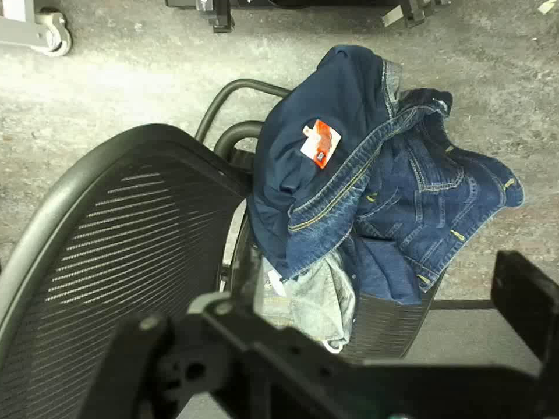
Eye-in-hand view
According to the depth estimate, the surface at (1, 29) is 97cm from the camera.
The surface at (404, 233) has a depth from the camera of 79cm.
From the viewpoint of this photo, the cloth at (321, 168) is 51cm away.
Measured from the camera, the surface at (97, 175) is 33cm away.
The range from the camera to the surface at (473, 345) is 137cm.
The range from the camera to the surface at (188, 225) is 54cm.
